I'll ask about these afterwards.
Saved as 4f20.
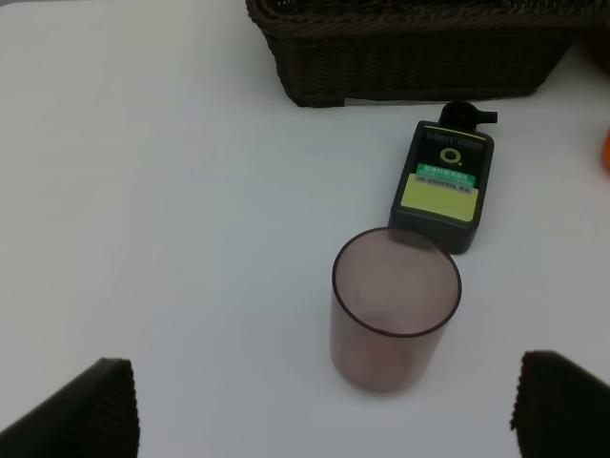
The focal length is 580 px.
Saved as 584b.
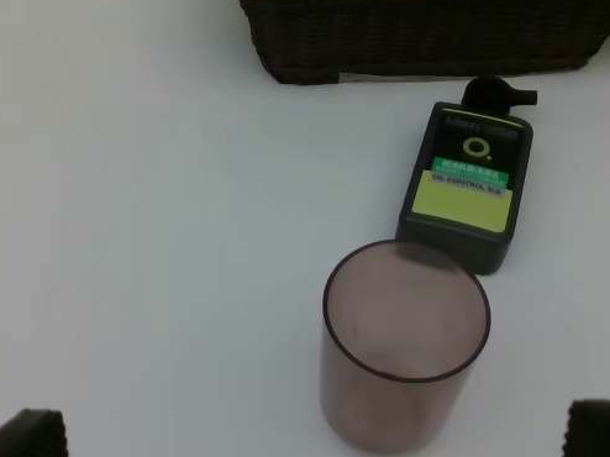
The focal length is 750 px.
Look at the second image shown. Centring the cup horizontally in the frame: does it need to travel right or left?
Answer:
Left
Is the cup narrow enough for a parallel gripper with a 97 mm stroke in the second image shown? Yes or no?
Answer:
Yes
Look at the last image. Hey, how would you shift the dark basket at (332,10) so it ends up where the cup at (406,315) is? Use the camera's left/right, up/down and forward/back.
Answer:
Right 30 mm / down 182 mm / back 113 mm
